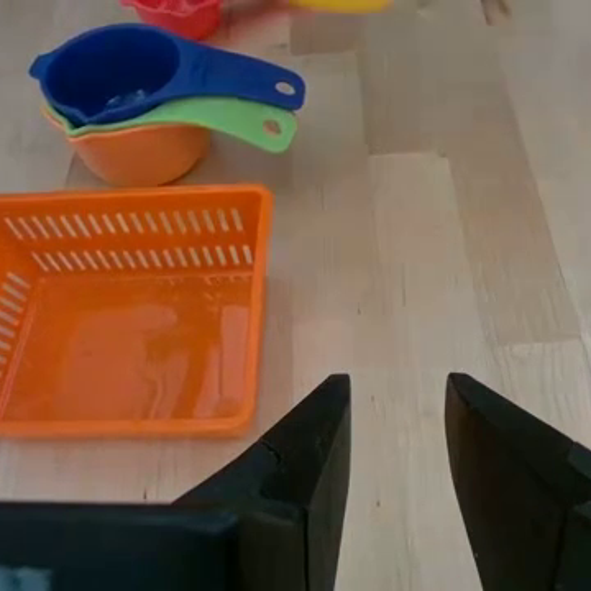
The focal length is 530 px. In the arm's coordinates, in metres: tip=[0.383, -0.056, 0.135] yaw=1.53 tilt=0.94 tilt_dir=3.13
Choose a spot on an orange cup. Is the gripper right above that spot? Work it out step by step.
Orange cup: pixel (138, 156)
Spot straight below the gripper: (385, 526)
Error right in the image ~ -0.129 m
Error up in the image ~ 0.183 m
Image right, in the arm's axes = (cos(yaw), sin(yaw)) = (cos(1.53), sin(1.53)) = (0.041, 0.999)
Image up, in the arm's axes = (-sin(yaw), cos(yaw)) = (-0.999, 0.041)
Move = error right * image right + error up * image up = -0.129 * (0.041, 0.999) + 0.183 * (-0.999, 0.041) = (-0.188, -0.121) m
New position = tip + move = (0.383, -0.056) + (-0.188, -0.121) = (0.195, -0.177) m
Length of the move = sqrt((-0.188)**2 + (-0.121)**2) = 0.224 m
Lined up (within 0.02 m)? 0.224 >= 0.02, so no
